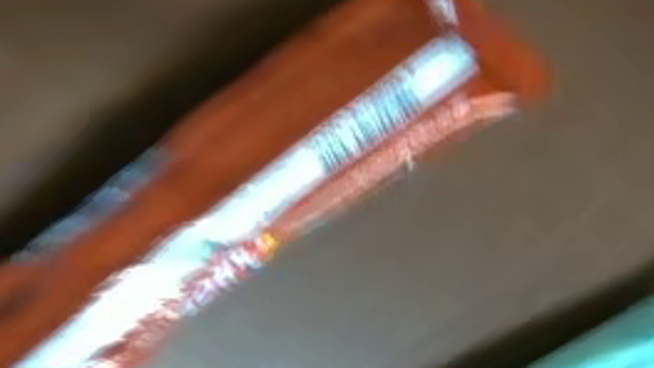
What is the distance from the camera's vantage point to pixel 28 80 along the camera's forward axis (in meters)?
0.193

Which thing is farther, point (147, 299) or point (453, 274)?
point (453, 274)

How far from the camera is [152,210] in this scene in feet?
0.619

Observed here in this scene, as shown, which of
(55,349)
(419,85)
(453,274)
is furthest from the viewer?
(453,274)

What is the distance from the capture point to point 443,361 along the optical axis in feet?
0.810

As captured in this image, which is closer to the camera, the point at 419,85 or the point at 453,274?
the point at 419,85

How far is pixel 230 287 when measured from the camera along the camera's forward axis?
219 millimetres

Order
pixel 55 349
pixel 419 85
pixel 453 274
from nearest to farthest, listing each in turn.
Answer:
pixel 55 349 < pixel 419 85 < pixel 453 274

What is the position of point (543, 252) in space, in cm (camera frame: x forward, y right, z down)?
(25.6, 6.2, 2.0)

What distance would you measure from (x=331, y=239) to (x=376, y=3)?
6.5 cm

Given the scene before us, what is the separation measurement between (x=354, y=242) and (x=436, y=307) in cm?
3.3

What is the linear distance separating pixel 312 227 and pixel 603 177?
0.308ft

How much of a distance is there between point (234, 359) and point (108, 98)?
7.9cm

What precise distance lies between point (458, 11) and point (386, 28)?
2.0 centimetres

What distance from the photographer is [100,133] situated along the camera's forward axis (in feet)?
0.661

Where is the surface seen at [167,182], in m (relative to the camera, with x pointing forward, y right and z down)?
(0.191, -0.038, 0.000)

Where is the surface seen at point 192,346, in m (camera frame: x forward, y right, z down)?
(0.217, -0.037, 0.044)

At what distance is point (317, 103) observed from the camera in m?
0.202

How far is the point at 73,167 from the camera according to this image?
199 millimetres

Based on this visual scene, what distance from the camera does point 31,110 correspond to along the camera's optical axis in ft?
0.636

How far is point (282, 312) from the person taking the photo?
0.226 meters

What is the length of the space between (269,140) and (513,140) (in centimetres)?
8.4

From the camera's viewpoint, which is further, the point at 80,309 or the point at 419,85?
the point at 419,85
